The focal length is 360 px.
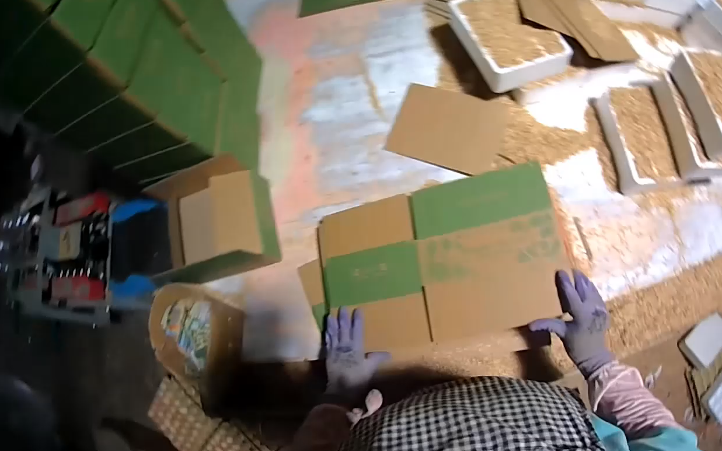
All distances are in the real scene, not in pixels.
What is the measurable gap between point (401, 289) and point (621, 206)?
19.49 inches

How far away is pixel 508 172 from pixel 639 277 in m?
0.370

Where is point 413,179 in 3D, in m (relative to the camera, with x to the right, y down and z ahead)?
(0.108, -0.094, 0.727)

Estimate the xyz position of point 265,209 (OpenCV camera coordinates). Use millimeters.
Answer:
(-200, -30, 728)

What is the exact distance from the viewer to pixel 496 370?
63.6 centimetres

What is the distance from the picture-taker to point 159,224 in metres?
0.943

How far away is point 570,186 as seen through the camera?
2.115 ft

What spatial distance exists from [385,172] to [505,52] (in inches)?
13.89

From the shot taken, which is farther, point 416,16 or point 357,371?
point 416,16

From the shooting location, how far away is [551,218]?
527 mm

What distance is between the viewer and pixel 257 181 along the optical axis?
2.417 feet

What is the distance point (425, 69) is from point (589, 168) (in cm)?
44.1

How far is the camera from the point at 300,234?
0.775 m

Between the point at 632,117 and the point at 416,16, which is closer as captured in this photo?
the point at 632,117

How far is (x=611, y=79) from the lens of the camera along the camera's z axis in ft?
2.117

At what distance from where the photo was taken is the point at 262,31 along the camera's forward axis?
3.095ft

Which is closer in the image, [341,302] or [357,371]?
[357,371]

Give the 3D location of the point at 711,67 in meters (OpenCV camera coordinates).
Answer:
(0.691, -0.312, 0.400)

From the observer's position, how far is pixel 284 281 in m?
0.737

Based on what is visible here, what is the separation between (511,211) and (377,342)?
0.323 meters

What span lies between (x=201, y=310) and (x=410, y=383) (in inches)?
17.97
